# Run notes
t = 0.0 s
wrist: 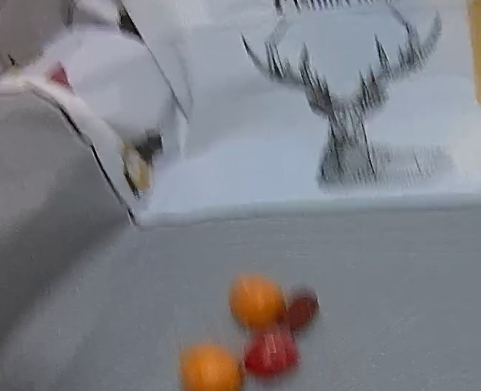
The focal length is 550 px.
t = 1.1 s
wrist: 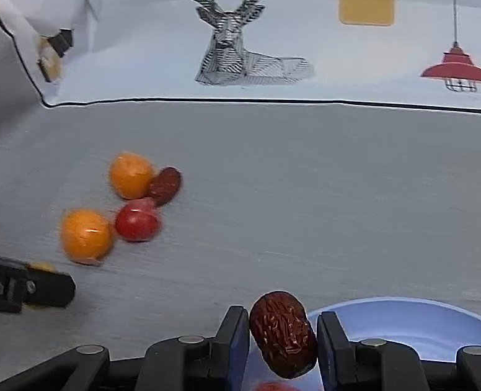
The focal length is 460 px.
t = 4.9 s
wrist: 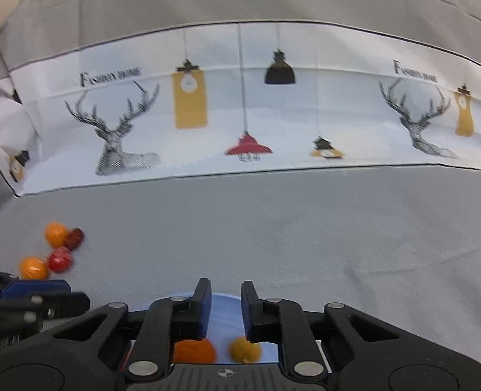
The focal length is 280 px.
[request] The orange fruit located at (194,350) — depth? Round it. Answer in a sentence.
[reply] It's about 8 inches away.
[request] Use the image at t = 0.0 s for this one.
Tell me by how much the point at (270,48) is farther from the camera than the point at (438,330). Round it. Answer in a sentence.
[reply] I'd say 9 inches.
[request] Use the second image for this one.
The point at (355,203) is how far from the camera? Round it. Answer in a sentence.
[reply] The point at (355,203) sits about 13 inches away.
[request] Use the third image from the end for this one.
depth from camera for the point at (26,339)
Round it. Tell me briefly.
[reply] 16 inches or so.
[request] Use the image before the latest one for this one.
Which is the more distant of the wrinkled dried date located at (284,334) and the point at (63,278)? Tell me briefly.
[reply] The point at (63,278).
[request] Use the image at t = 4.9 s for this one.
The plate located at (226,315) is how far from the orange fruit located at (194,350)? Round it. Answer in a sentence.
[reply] I get 2 inches.
